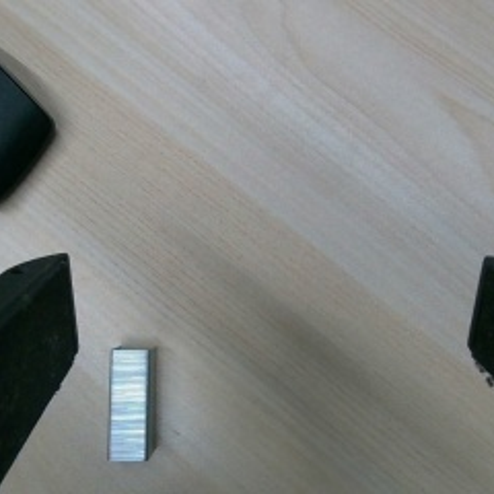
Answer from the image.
How wide do my fingers need to spread to hold the pale grey pusher block @ (130, 439)? -> roughly 1.3 centimetres
Check the length of the pale grey pusher block @ (130, 439). -> roughly 3.4 centimetres
Estimate the camera's range to the pale grey pusher block @ (130, 439). -> roughly 13.7 centimetres
